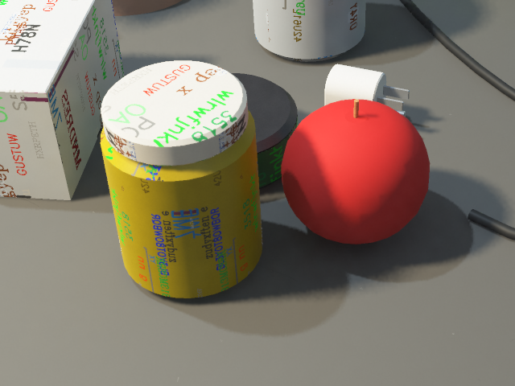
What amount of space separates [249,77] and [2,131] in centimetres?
15.4

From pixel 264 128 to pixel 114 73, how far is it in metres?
0.139

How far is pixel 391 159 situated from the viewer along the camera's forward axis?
0.497m

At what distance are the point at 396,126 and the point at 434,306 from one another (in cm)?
9.5

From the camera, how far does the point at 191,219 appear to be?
0.475 m

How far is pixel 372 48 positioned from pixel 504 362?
0.287 metres

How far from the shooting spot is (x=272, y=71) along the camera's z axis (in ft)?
2.220

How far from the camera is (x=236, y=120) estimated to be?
46.1 centimetres

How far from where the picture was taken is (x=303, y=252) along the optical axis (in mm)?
540

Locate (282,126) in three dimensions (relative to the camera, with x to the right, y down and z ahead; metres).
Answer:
(0.015, -0.039, 0.571)

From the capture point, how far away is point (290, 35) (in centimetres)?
66.6

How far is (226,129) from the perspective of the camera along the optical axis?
45.7cm

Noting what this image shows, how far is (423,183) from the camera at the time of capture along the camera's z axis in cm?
51.3

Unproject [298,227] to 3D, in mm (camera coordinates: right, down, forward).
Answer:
(23, 19, 556)

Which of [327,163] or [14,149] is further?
[14,149]

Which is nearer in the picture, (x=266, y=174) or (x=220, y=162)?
(x=220, y=162)

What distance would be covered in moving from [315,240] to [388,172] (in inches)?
2.83

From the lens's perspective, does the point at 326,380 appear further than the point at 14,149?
No

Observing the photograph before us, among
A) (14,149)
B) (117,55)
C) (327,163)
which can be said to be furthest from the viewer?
(117,55)

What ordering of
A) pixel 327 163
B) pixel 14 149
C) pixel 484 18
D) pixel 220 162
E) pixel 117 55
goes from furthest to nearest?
pixel 484 18 → pixel 117 55 → pixel 14 149 → pixel 327 163 → pixel 220 162

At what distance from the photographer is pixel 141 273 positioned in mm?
510

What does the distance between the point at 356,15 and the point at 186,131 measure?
25.6cm

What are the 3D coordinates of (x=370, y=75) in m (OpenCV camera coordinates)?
(0.069, -0.072, 0.601)
